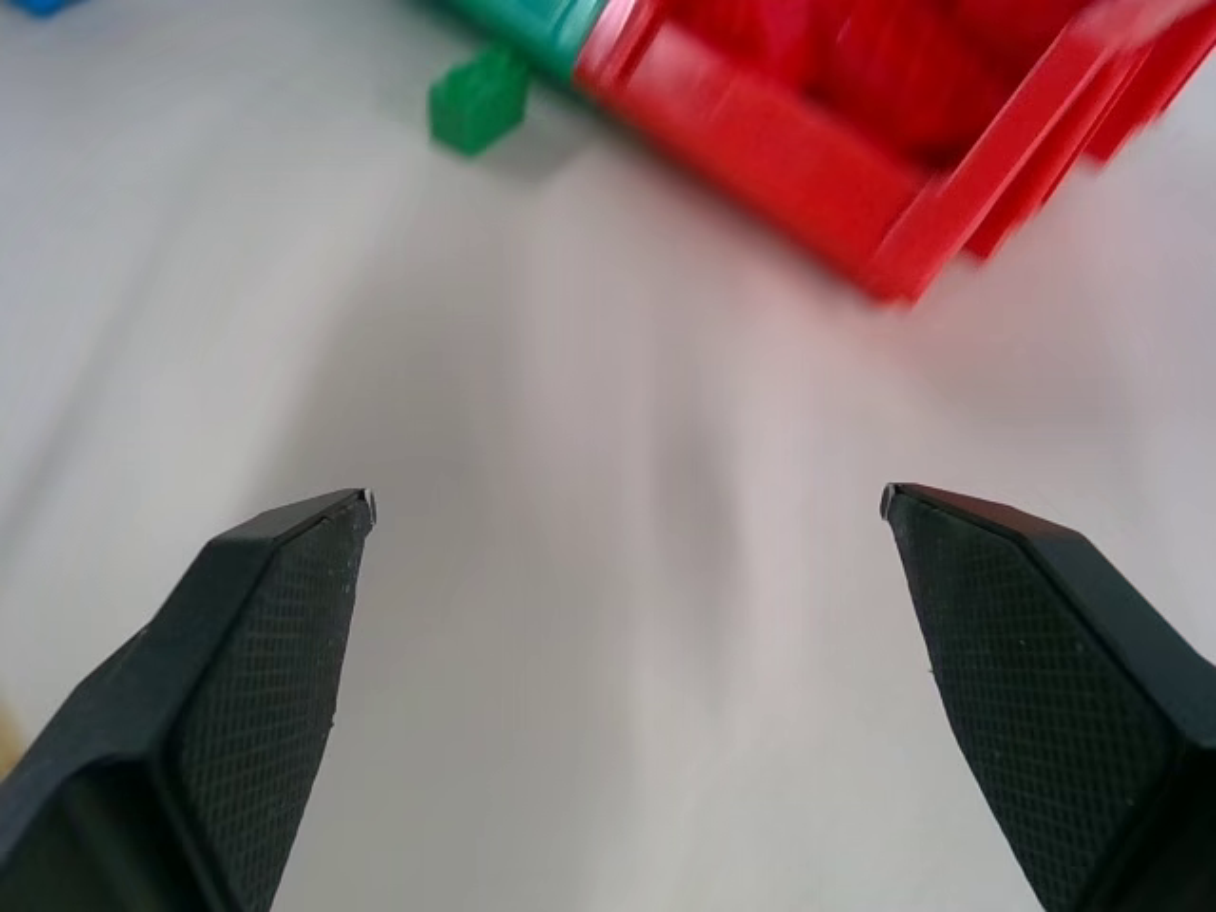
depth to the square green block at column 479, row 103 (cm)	23.0
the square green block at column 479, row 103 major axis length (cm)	3.7
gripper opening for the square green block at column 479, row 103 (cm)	2.5
